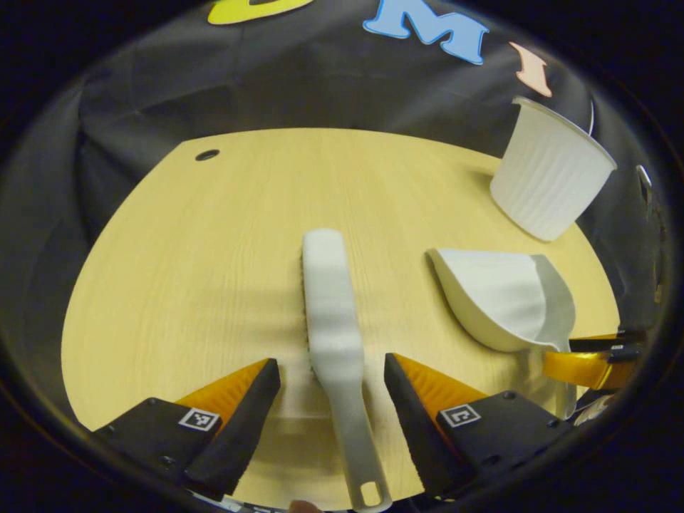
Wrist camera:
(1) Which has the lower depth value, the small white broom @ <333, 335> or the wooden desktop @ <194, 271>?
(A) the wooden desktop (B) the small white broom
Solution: B
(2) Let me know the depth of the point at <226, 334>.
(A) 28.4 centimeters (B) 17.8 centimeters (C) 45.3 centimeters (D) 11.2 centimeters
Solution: B
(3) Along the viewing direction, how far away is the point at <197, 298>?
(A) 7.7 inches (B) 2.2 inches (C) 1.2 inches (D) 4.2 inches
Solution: A
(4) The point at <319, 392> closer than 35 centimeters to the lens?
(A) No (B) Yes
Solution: B
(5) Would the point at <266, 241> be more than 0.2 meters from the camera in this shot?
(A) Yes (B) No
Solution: A
